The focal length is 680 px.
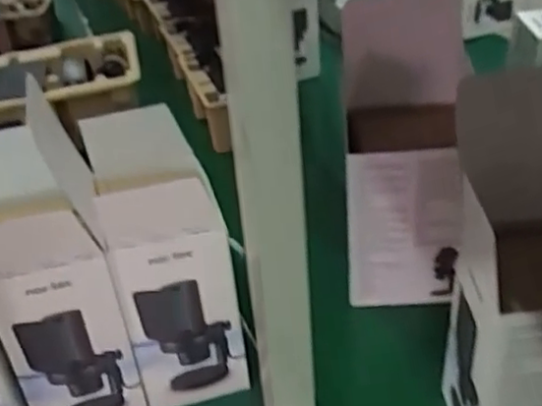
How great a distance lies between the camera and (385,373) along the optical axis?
0.96 m

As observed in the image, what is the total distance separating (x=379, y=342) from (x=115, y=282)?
429mm

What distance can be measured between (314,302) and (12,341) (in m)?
0.41

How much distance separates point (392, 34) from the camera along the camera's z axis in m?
1.07

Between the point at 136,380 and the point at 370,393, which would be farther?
the point at 370,393

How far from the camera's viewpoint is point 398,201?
2.588 ft

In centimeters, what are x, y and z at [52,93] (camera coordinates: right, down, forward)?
(-22.1, -11.1, 69.3)

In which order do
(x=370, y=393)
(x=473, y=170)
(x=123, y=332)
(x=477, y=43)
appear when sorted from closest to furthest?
1. (x=123, y=332)
2. (x=473, y=170)
3. (x=370, y=393)
4. (x=477, y=43)

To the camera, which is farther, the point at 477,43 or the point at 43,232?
the point at 477,43

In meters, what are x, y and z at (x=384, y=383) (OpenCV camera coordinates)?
(0.160, 0.257, 0.966)

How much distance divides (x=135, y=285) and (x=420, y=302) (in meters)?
0.40

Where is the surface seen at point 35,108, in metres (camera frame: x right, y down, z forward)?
(-0.230, -0.092, 0.668)

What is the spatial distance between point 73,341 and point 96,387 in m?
0.07

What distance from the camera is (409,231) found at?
819 millimetres

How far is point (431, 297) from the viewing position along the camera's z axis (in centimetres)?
87.8

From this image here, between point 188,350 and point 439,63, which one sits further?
point 439,63

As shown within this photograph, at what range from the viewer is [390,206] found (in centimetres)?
79.4

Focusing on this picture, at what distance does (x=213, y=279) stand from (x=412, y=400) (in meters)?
0.44

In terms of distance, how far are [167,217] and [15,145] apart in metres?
0.19

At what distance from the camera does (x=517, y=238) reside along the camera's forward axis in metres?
0.65

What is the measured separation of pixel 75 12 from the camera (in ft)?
6.39

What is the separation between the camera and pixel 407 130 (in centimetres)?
85.1

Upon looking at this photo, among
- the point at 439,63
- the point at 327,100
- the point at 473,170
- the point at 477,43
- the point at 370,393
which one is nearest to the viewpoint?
the point at 473,170
